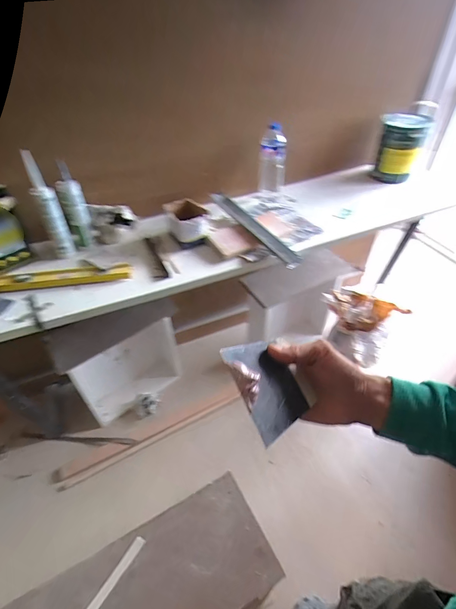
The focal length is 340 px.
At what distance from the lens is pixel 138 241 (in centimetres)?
113.3

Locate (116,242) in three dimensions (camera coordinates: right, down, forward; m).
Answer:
(-0.380, -0.212, 1.150)

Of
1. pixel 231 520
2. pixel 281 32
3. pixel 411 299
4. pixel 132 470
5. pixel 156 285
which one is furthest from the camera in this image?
pixel 411 299

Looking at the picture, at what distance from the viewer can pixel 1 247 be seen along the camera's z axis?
0.97 m

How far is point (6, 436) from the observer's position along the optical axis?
1436 millimetres

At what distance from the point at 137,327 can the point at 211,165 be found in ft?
2.40

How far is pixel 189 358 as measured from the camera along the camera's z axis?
65.05 inches

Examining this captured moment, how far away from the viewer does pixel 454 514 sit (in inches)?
46.55

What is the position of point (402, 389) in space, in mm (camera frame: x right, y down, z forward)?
(192, 94, 372)

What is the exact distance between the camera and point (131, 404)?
148.1cm

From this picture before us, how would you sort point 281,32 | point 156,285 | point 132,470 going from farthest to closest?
point 132,470 > point 156,285 > point 281,32

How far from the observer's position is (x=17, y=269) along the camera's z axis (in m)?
1.00

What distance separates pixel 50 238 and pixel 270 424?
3.414ft

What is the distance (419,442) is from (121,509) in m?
1.40

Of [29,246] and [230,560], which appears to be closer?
[230,560]

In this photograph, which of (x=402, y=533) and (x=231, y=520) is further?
(x=402, y=533)

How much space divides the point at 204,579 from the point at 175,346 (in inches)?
38.27

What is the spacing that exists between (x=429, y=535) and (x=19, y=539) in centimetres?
149.4

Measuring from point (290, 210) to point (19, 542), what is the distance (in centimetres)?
161.1

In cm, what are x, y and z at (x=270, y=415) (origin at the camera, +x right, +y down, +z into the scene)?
(4.2, 10.9, 33.2)

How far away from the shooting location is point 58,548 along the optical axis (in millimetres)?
1284

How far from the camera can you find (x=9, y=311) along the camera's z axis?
90.4cm

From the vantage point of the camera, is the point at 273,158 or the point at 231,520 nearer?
the point at 231,520
